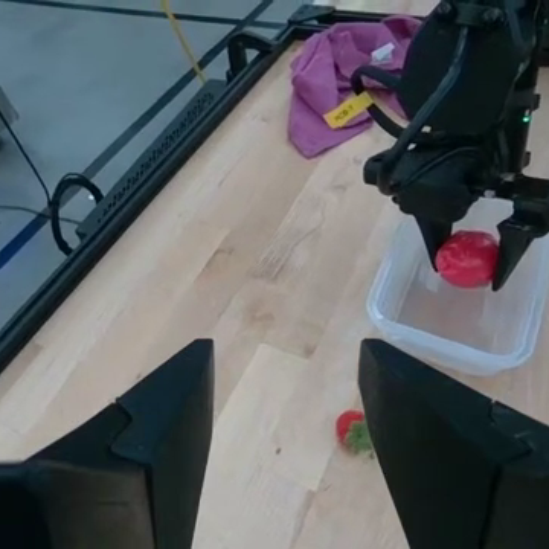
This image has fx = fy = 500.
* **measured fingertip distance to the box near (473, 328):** 356 mm
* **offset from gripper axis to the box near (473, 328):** 180 mm right, 126 mm down
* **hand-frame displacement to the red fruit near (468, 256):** 162 mm right, 59 mm down, 269 mm forward
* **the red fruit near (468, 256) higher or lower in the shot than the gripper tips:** higher
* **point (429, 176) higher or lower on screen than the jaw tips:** higher
